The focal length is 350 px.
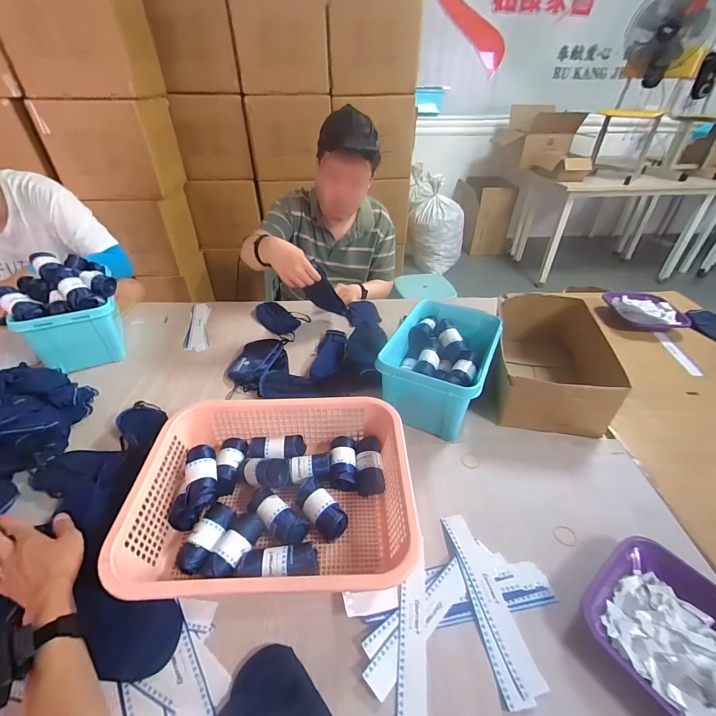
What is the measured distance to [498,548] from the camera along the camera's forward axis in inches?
21.42

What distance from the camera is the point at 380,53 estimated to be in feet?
6.041

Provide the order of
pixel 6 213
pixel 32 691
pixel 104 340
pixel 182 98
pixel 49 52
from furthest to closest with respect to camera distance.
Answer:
1. pixel 182 98
2. pixel 49 52
3. pixel 6 213
4. pixel 104 340
5. pixel 32 691

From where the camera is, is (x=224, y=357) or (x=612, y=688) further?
(x=224, y=357)

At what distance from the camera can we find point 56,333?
79.4cm

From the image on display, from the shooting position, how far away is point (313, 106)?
6.407ft

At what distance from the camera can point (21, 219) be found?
1213mm

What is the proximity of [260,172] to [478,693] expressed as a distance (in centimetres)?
243.8

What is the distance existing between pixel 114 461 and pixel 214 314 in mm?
574

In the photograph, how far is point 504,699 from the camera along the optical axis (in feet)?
1.346

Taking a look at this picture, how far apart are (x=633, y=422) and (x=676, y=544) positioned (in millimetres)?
301

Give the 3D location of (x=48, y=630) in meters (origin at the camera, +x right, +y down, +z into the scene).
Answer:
(-0.328, 0.289, 0.374)

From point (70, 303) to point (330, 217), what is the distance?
750 mm

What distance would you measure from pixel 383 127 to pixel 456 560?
7.466ft

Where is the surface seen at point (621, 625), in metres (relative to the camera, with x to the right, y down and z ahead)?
(0.343, 0.348, 0.460)

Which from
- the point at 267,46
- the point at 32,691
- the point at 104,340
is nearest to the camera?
the point at 32,691

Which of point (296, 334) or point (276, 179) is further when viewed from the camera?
point (276, 179)

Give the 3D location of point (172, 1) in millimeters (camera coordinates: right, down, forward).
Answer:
(-925, -1781, 1767)

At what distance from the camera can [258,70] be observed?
1.900 m

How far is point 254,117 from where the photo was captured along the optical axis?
79.94 inches

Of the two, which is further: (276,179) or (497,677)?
(276,179)

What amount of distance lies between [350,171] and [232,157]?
152.2 cm

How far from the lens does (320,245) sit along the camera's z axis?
124.7 centimetres
